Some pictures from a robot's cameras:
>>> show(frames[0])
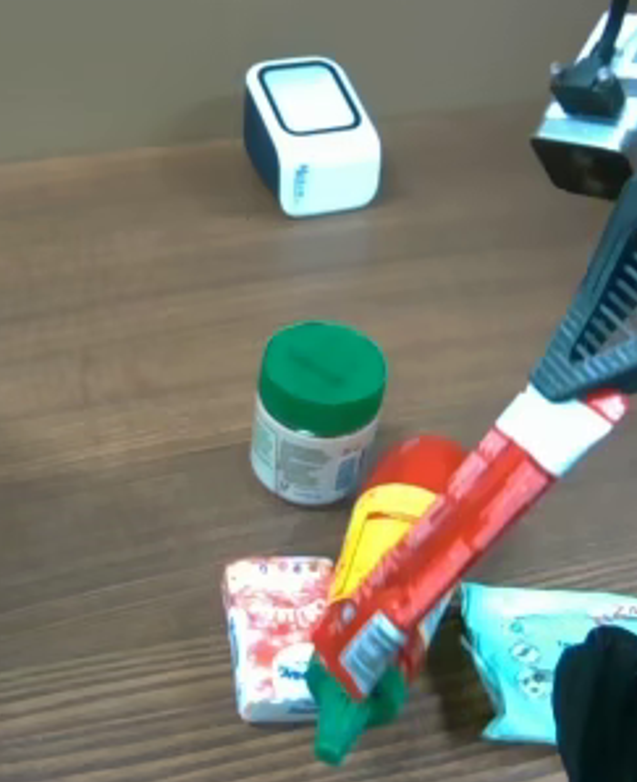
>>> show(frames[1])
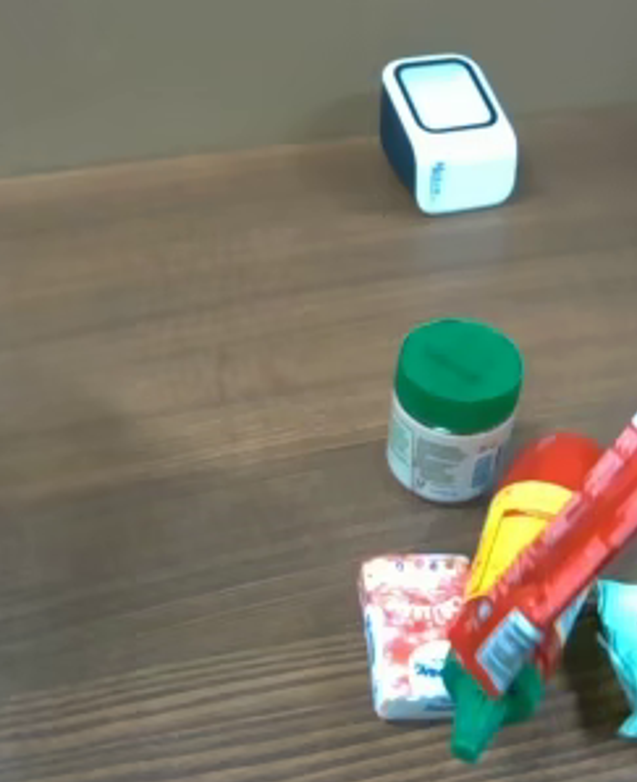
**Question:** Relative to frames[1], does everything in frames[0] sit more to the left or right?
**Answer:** left

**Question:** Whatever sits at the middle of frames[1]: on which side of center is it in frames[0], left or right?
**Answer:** left

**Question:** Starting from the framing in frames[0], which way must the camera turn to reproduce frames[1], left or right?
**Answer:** left

